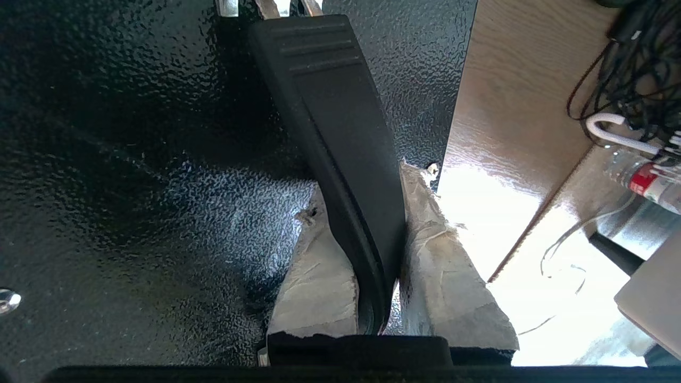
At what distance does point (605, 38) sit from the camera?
57.9cm

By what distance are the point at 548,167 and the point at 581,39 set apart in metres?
0.248

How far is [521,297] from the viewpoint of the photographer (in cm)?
94.1

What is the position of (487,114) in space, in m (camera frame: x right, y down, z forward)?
(0.240, -0.131, 0.562)

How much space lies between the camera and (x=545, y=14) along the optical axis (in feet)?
1.681

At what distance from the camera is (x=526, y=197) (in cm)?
72.0

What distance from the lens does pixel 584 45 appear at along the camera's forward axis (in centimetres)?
57.2

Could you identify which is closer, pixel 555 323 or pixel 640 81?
pixel 640 81

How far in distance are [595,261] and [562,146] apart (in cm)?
53.5

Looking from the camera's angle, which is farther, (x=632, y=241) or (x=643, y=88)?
(x=632, y=241)

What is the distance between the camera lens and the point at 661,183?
0.636 metres

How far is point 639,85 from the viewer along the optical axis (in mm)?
661

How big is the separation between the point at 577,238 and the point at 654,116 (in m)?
0.353

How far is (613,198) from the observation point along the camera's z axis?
2.789 feet

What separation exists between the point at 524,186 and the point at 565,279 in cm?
48.5

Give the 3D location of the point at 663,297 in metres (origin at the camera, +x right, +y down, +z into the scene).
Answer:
(0.663, 0.215, 0.696)

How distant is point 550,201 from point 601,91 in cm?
24.5

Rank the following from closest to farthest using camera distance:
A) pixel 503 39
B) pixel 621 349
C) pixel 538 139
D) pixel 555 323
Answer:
pixel 503 39 < pixel 538 139 < pixel 555 323 < pixel 621 349

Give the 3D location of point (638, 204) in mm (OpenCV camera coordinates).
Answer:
(805, 31, 917)

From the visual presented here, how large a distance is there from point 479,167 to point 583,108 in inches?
9.89

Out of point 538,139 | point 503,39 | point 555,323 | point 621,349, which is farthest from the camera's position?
point 621,349

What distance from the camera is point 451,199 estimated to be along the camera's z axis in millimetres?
624
